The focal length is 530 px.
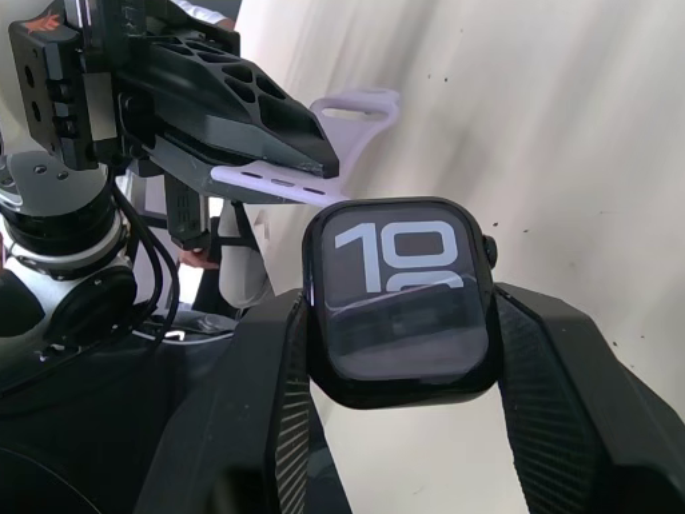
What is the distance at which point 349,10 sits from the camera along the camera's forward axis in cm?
32.7

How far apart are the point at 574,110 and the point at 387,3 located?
16.4 cm

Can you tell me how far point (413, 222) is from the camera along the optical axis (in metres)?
0.101

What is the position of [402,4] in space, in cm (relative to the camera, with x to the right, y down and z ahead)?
(3.1, -12.8, 26.4)

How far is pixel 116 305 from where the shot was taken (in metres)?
0.339

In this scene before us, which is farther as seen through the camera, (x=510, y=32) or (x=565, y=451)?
(x=510, y=32)

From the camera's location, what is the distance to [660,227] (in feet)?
0.407

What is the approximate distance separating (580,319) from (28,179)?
0.842 ft

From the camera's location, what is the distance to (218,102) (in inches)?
4.71

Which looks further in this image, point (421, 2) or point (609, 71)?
point (421, 2)

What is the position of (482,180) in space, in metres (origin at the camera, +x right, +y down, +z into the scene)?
(0.049, -0.027, 0.185)

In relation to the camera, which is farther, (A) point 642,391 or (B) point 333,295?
(B) point 333,295

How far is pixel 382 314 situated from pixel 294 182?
0.038 metres

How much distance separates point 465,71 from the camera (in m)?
0.206

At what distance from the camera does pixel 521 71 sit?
6.91 inches

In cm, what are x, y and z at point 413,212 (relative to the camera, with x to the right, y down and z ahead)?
(1.4, -0.8, 10.2)

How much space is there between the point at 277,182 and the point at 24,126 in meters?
0.094

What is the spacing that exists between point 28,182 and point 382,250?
221 mm

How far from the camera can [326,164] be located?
0.374 feet

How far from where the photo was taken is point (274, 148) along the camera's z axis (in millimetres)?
114

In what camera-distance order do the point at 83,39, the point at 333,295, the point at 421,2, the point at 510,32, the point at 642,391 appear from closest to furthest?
the point at 642,391 < the point at 333,295 < the point at 83,39 < the point at 510,32 < the point at 421,2

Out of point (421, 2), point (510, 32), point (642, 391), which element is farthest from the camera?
point (421, 2)

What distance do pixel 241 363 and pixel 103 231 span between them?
0.268m
